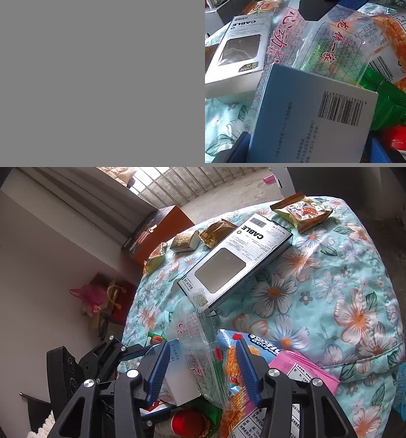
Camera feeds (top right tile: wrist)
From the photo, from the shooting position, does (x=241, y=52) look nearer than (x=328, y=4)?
No

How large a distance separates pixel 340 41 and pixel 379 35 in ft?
0.118

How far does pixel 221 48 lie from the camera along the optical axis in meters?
0.225

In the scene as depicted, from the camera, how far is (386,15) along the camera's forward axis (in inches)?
5.44

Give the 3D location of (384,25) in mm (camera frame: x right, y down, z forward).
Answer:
(68, -50, 133)

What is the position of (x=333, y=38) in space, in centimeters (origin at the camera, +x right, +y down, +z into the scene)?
(2.2, -3.4, 13.2)

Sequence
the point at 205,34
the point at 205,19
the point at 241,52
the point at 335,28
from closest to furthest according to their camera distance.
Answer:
the point at 335,28
the point at 241,52
the point at 205,19
the point at 205,34

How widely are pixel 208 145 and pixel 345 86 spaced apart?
7.10 inches

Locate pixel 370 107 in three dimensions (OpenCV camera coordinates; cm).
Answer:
(4.0, 1.6, 10.2)

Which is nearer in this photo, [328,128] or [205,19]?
[328,128]

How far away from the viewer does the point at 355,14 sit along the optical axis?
0.449 ft

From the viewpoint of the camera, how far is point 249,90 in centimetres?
18.8

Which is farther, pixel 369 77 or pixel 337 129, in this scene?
pixel 369 77

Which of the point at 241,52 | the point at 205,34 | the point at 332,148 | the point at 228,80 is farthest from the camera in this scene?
the point at 205,34

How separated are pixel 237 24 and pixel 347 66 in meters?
0.230

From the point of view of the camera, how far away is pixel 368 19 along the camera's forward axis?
0.447 feet

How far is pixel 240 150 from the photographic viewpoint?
0.088 metres

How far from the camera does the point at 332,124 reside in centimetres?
9.7

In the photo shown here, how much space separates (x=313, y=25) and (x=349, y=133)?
8.8 cm

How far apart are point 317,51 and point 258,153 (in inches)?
3.37

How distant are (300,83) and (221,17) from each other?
3.082ft

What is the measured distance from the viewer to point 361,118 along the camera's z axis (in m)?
0.100

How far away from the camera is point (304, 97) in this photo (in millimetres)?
98
